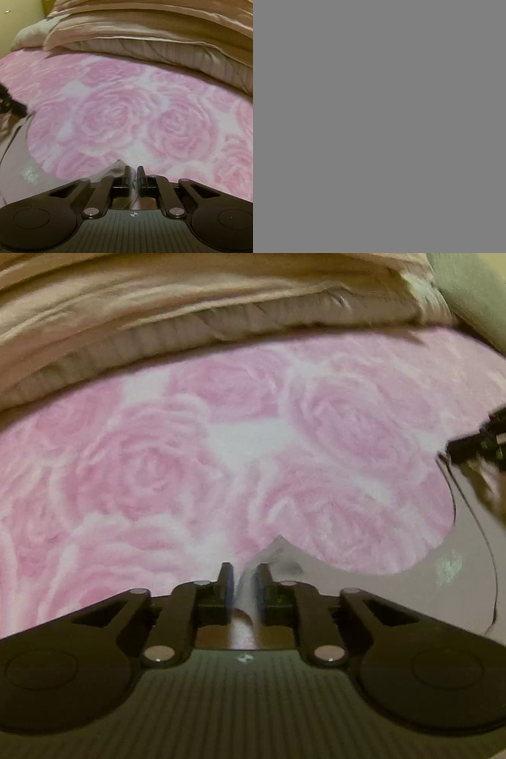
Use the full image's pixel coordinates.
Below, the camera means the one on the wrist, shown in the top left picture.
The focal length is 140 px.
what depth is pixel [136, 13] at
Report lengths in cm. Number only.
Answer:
26.5
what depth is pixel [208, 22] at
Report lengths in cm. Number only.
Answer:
21.0
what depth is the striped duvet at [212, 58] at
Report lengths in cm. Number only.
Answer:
25.3
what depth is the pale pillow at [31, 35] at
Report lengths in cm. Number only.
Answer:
49.8
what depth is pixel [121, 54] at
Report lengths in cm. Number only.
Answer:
37.9
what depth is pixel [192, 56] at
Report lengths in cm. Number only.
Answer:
27.8
